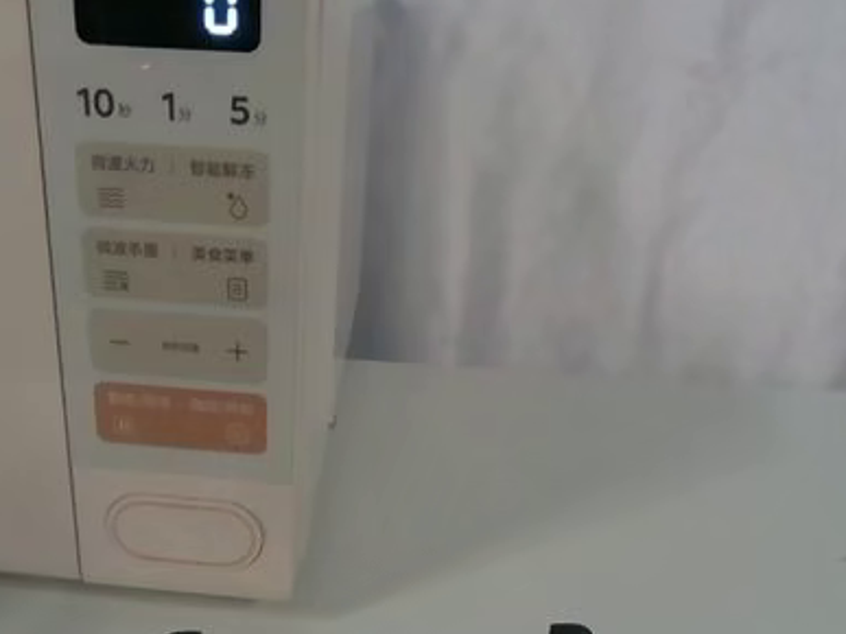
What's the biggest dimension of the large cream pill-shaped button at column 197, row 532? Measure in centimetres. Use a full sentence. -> The length of the large cream pill-shaped button at column 197, row 532 is about 5.6 cm.
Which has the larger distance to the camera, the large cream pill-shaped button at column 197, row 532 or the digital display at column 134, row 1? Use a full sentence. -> Of the large cream pill-shaped button at column 197, row 532 and the digital display at column 134, row 1, the one farther from the camera is the large cream pill-shaped button.
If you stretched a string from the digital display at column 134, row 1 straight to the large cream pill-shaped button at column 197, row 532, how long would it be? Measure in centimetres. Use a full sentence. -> The distance separating the digital display at column 134, row 1 and the large cream pill-shaped button at column 197, row 532 is roughly 17.5 cm.
